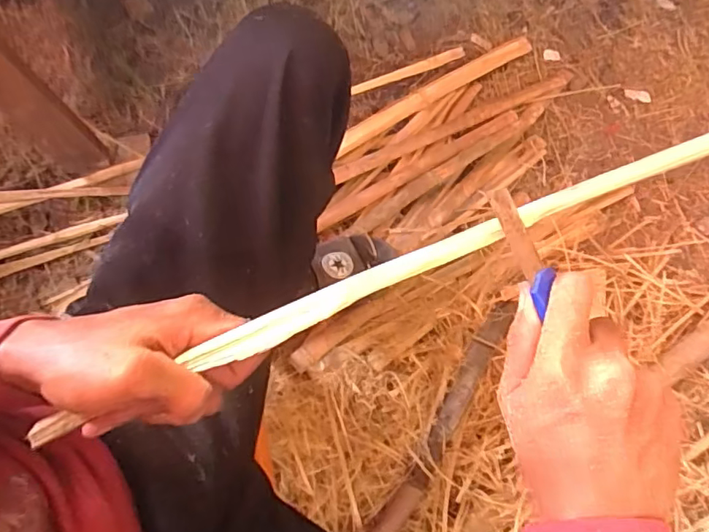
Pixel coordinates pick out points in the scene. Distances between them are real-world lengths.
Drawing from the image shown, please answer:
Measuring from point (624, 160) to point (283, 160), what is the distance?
0.685m

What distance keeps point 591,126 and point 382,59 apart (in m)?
0.390

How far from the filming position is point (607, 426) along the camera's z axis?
0.784 feet

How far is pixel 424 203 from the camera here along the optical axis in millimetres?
835

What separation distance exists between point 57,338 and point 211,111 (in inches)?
7.63

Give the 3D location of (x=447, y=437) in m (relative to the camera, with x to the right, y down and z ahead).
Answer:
(0.125, 0.222, 0.722)

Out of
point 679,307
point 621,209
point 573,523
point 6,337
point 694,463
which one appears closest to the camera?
point 573,523

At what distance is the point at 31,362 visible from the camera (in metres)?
0.284

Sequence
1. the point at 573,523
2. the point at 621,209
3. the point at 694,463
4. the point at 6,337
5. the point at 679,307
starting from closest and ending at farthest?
the point at 573,523 < the point at 6,337 < the point at 694,463 < the point at 679,307 < the point at 621,209

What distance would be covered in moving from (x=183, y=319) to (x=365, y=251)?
466 millimetres

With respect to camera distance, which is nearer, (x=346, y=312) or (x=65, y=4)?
(x=346, y=312)

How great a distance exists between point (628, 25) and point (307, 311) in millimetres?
982

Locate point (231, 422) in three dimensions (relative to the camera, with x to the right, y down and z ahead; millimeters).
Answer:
(-95, 120, 443)

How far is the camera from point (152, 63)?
90.5 centimetres

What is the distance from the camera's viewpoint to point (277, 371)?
0.744 metres

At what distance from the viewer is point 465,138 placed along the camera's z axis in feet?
2.851

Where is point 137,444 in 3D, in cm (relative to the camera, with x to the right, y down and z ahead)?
(-14.7, 12.1, 39.7)

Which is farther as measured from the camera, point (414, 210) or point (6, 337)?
point (414, 210)

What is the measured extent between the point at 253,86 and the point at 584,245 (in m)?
0.612

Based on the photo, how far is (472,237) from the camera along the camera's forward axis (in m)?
0.269

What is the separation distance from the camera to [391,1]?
968 millimetres

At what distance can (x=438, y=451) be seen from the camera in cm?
72.5

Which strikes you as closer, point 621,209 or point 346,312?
point 346,312
